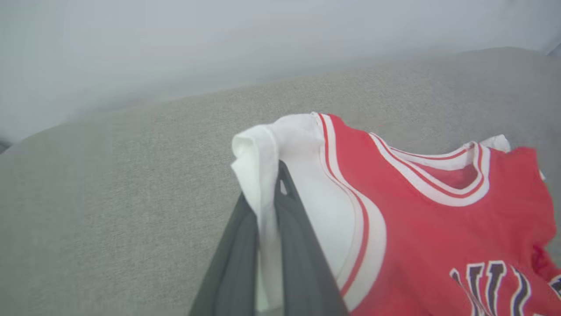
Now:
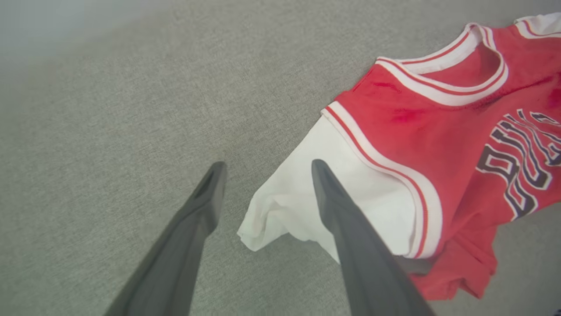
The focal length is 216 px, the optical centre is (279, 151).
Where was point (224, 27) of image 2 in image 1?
[331, 99]
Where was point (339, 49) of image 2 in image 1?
[413, 128]
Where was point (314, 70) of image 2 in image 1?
[395, 139]
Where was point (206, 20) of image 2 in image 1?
[318, 92]
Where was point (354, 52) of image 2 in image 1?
[425, 132]
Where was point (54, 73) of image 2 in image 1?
[212, 105]
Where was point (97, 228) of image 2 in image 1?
[229, 213]
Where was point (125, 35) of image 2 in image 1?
[262, 92]
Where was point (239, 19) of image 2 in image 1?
[341, 96]
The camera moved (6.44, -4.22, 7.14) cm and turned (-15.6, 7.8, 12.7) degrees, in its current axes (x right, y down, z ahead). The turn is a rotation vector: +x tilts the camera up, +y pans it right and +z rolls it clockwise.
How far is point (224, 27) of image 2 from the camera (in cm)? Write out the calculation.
In image 1: (331, 99)
Lens distortion: small
With the camera's turn undone = (331, 99) rotated by (15.6, -7.8, -12.7) degrees = (284, 25)
Disparity in x = 284 - 224 = 60 px
Pixels from centre = 284 - 279 = 5 px
Depth = (focal length * move right - pixels from centre * move ahead) / disparity = (216 * 6.44 - 5 * 7.14) / 60 = (1391.04 - 35.7) / 60 = 1355.34 / 60 = 22.6 cm
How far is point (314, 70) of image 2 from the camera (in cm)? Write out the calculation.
In image 1: (395, 139)
Lens distortion: small
With the camera's turn undone = (395, 139) rotated by (15.6, -7.8, -12.7) degrees = (354, 58)
Disparity in x = 354 - 314 = 40 px
Pixels from centre = 354 - 279 = 75 px
Depth = (focal length * move right - pixels from centre * move ahead) / disparity = (216 * 6.44 - 75 * 7.14) / 40 = (1391.04 - 535.5) / 40 = 855.54 / 40 = 21.4 cm
